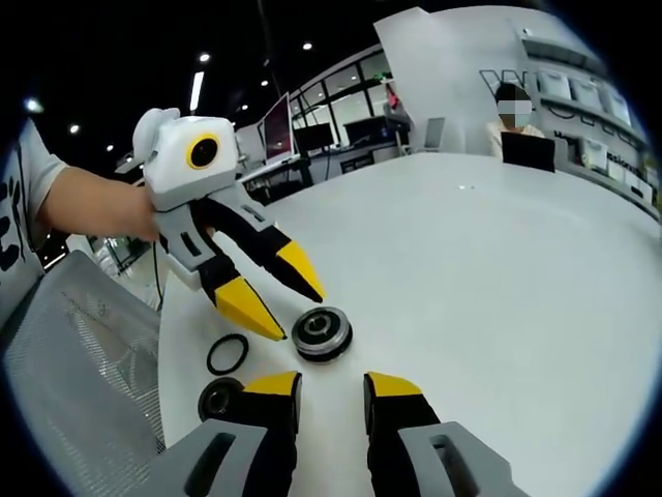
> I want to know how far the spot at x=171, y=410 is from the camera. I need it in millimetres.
about 116mm
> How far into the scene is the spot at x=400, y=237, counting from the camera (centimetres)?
about 26.7cm
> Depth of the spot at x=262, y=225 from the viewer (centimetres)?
about 16.3cm
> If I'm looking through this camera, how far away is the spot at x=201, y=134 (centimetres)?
about 11.3cm
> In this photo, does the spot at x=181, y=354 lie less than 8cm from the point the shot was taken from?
no
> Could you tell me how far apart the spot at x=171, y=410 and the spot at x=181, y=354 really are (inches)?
about 2.7in
